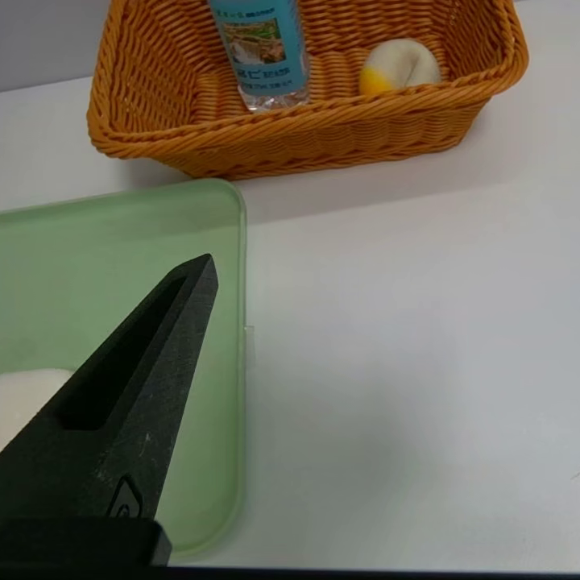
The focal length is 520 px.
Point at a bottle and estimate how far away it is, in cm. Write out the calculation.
Position in the image: (258, 69)
Edge pixels: (229, 57), (303, 42)
Apparent size = sqrt((303 - 229)**2 + (57 - 42)**2) = 76 px
Actual size ~ 5.7 cm
Distance from the camera = focal length * actual size / apparent size = 520 * 5.7 / 76 = 39.0 cm
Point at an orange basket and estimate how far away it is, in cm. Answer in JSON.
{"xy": [168, 115], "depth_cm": 42.7}
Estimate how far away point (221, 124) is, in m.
0.334
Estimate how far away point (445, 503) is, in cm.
29.6
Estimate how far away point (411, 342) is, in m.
0.344
